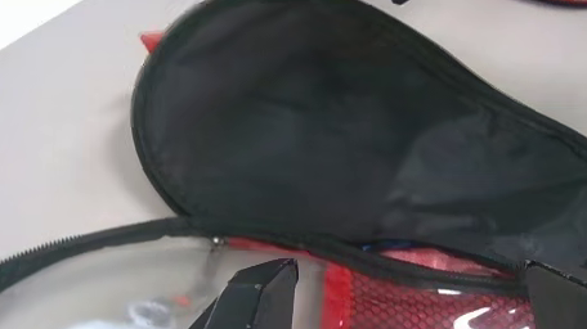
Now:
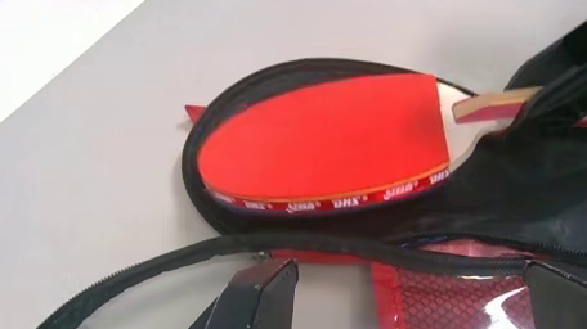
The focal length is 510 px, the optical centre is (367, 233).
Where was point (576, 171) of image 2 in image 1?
[558, 187]
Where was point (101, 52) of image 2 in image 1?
[88, 7]
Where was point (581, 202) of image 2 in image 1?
[559, 220]
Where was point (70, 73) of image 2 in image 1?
[52, 26]
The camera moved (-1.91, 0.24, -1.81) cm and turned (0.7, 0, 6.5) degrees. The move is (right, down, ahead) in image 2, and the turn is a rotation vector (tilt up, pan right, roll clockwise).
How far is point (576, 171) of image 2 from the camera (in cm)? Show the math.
Same point in image 1: (558, 187)
Lens distortion: small
Without the rotation = (558, 187) rotated by (-0.7, 0, -6.5) degrees = (552, 172)
Shift in x = 552 - 576 = -24 px
Pixels from centre = 552 - 367 = 185 px
Depth = (focal length * move right - pixels from centre * move ahead) / shift = (510 * (-1.91) - 185 * (-1.81)) / (-24) = (-974.1 - (-334.85)) / (-24) = -639.25 / (-24) = 26.6 cm
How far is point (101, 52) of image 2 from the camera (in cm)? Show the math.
Same point in image 1: (88, 7)
Lens distortion: small
Without the rotation = (88, 7) rotated by (-0.7, 0, -6.5) degrees = (66, 47)
Shift in x = 66 - 101 = -35 px
Pixels from centre = 66 - 367 = -301 px
Depth = (focal length * move right - pixels from centre * move ahead) / shift = (510 * (-1.91) - (-301) * (-1.81)) / (-35) = (-974.1 - 544.81) / (-35) = -1518.91 / (-35) = 43.4 cm
